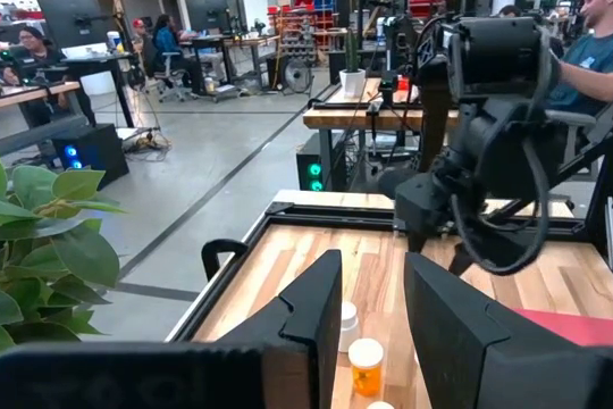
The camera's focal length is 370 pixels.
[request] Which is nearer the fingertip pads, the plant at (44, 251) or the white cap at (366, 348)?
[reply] plant
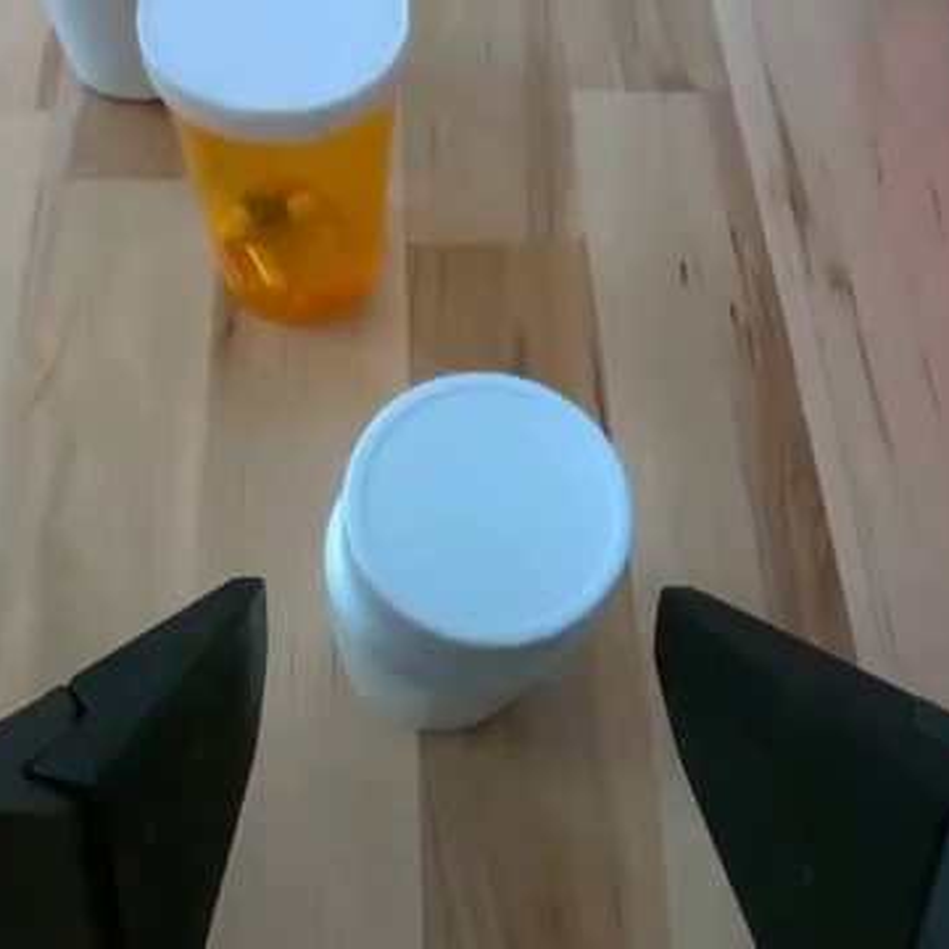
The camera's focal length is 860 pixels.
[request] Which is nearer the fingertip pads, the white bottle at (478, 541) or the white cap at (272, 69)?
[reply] white bottle
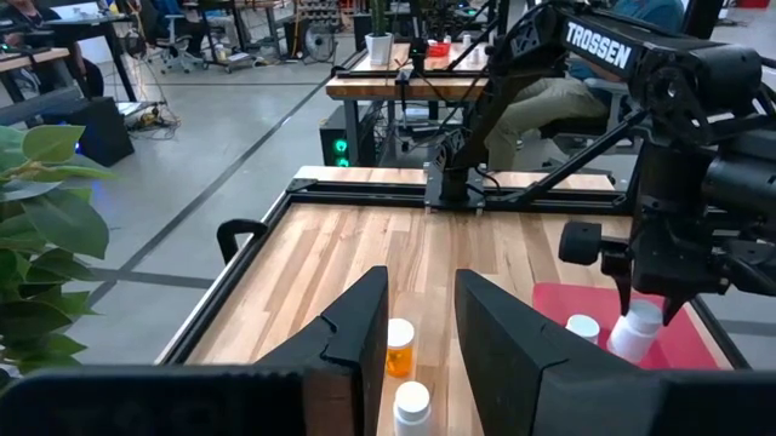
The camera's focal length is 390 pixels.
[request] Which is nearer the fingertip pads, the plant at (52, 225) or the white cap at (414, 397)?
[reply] plant
